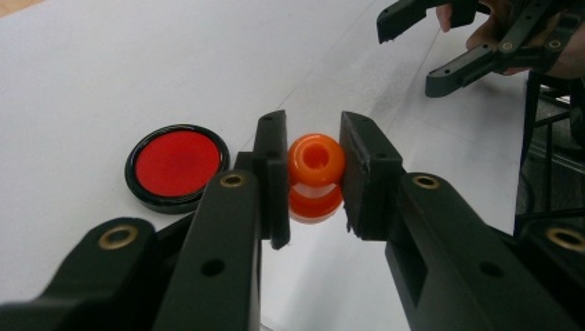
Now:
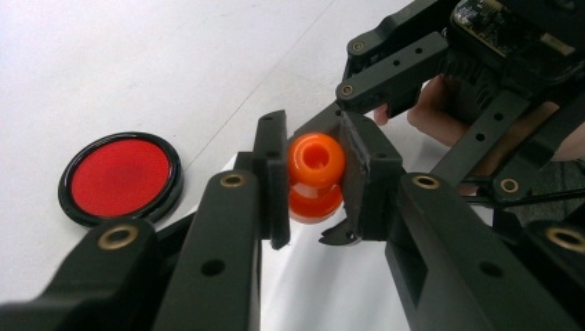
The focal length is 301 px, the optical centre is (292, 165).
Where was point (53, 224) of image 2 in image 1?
[119, 201]
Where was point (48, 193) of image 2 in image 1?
[115, 174]
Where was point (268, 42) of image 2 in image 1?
[303, 49]
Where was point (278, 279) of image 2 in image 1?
[317, 259]
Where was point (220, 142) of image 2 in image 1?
hidden
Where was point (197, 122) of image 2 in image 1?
[242, 118]
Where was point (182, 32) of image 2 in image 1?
[226, 37]
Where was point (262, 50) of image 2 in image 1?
[298, 56]
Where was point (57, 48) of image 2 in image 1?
[116, 49]
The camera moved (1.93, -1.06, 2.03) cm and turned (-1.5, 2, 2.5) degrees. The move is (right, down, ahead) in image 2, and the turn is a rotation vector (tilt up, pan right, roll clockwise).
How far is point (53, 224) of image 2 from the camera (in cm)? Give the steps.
Same point in image 1: (119, 201)
Lens distortion: small
With the camera's turn undone = (119, 201) rotated by (1.5, -2, -2.5) degrees = (107, 202)
Disparity in x = 107 − 53 = 54 px
Pixels from centre = 107 − 292 = -185 px
Depth = (focal length × move right − pixels from centre × move ahead) / disparity = (301 × 1.93 − (-185) × 2.03) / 54 = (580.93 − (-375.55)) / 54 = 956.48 / 54 = 17.7 cm
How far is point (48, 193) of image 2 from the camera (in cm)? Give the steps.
Same point in image 1: (115, 174)
Lens distortion: small
With the camera's turn undone = (115, 174) rotated by (1.5, -2, -2.5) degrees = (101, 174)
Disparity in x = 101 − 48 = 53 px
Pixels from centre = 101 − 292 = -191 px
Depth = (focal length × move right − pixels from centre × move ahead) / disparity = (301 × 1.93 − (-191) × 2.03) / 53 = (580.93 − (-387.73)) / 53 = 968.66 / 53 = 18.3 cm
